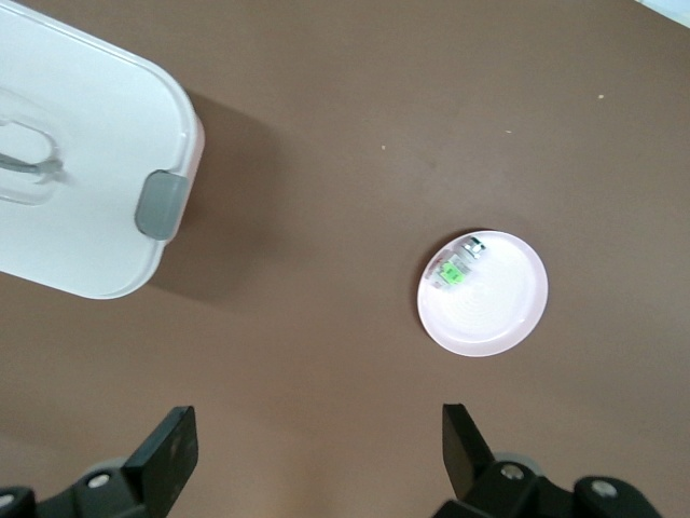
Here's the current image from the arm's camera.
Input: what is distance of the pink plate seen at [491, 297] to the camera
Measure in metres. Leave out the unit.
Output: 0.603
Input: Quick one: depth of the surface at [291, 270]? Measure in metres. Leave out the unit.
Output: 0.581
Input: What depth does the camera see the surface at [225, 218] at? Measure in metres. Leave out the unit.
Output: 0.561
Input: How much farther than the surface at [47, 114] is the surface at [423, 407] from the camera? Measure in metres. Leave out the unit.
Output: 0.266
